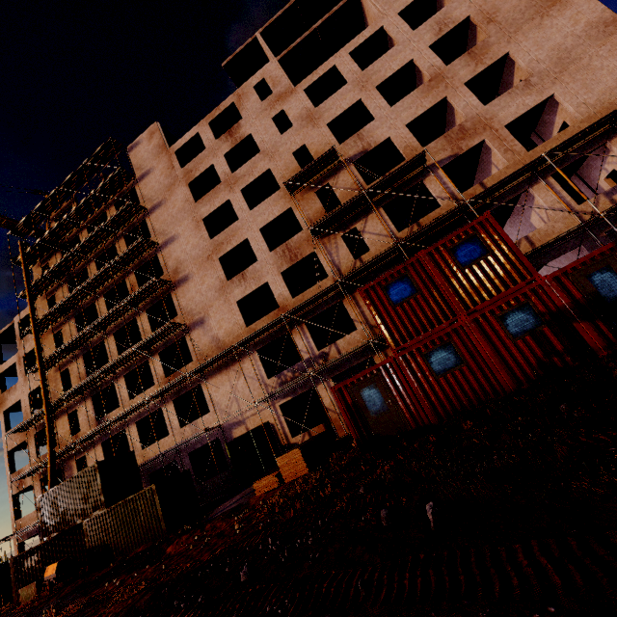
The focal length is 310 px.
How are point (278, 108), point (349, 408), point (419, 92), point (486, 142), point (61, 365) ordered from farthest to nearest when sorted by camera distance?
point (61, 365), point (278, 108), point (419, 92), point (486, 142), point (349, 408)

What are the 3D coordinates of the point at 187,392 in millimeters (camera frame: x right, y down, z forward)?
(-9878, 6887, 25188)

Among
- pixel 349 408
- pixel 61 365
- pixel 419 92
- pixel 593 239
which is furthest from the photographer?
pixel 61 365

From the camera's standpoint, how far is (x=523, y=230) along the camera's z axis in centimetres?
2094

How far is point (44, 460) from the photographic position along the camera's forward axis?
24.7 m

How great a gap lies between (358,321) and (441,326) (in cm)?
921

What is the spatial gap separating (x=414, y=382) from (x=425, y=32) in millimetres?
23889

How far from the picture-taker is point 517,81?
19.8 m

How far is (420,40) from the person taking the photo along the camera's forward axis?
20703 mm

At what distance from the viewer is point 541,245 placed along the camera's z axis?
1470 cm

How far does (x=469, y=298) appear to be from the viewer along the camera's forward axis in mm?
9766

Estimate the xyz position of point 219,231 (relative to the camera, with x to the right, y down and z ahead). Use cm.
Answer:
(-815, -700, 2819)

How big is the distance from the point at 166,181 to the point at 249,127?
29.2 feet

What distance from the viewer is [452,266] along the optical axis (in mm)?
10141

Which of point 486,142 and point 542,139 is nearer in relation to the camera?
point 486,142

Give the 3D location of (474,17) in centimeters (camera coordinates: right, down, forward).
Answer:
(1056, -1846, 1959)

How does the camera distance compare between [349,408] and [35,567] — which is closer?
[349,408]

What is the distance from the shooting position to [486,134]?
1814cm

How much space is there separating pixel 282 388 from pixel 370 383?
29.2 ft

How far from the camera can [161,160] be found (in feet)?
92.5

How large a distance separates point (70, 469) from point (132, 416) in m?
7.97

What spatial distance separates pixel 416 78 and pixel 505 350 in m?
22.8

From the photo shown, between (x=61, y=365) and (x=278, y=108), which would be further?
(x=61, y=365)
